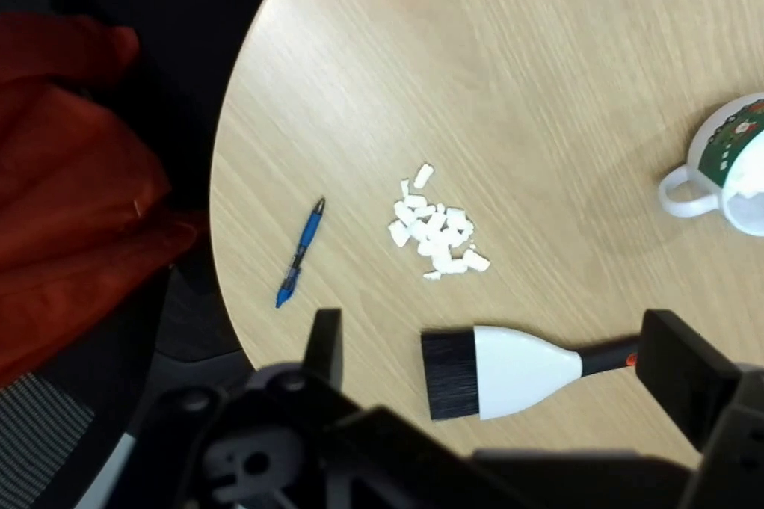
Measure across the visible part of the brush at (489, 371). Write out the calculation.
Actual size ~ 21.9 cm
Edges: (424, 373), (607, 370)
Apparent size = sqrt((607 - 424)**2 + (373 - 370)**2) = 183 px
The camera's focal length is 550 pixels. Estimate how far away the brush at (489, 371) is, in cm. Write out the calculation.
Distance = focal length * actual size / apparent size = 550 * 21.9 / 183 = 65.8 cm
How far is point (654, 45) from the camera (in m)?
0.497
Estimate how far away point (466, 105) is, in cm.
51.4
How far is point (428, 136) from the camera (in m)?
0.527
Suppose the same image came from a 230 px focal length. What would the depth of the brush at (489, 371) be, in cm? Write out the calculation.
Distance = focal length * actual size / apparent size = 230 * 21.9 / 183 = 27.5 cm
